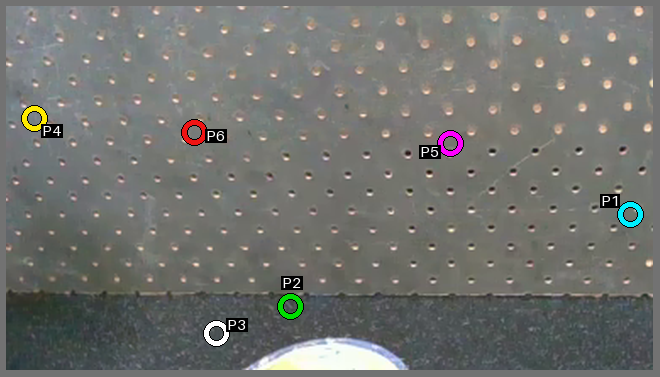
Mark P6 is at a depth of 368 millimetres.
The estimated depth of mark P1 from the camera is 320 millimetres.
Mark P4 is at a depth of 391 millimetres.
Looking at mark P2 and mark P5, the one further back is mark P2.
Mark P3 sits 371 millimetres from the camera.
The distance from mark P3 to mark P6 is 131 millimetres.
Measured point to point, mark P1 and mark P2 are 232 millimetres apart.
